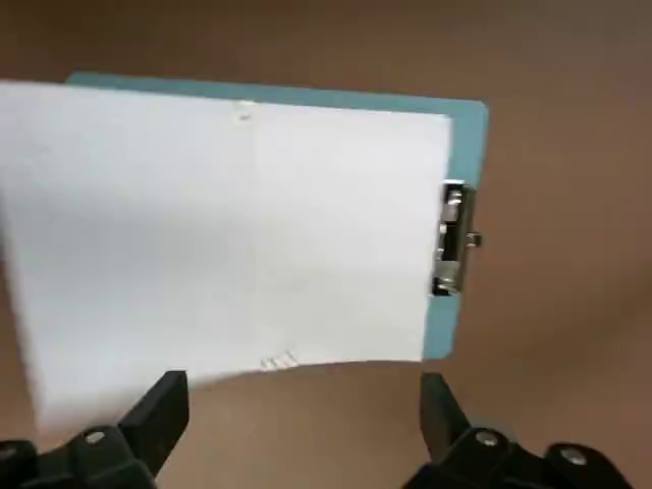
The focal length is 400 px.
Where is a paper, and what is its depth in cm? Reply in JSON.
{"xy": [225, 234], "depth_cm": 30.9}
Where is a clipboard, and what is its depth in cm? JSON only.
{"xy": [464, 143], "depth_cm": 30.7}
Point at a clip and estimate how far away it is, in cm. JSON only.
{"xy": [450, 239], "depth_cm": 32.1}
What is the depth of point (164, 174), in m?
0.294
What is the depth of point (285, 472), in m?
0.375
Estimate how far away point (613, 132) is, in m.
0.317
